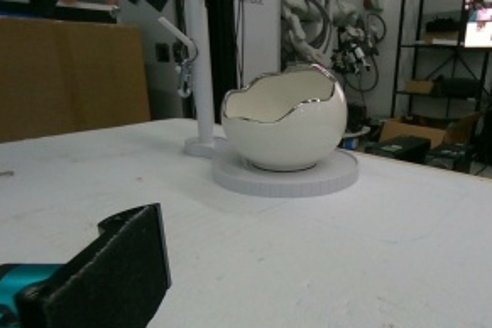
> For my lab report, what is the width of the bowl? No need to be exact.
About 5 inches across.
> How far off is the bowl from whoever took this picture? No need to be exact.
14 inches.
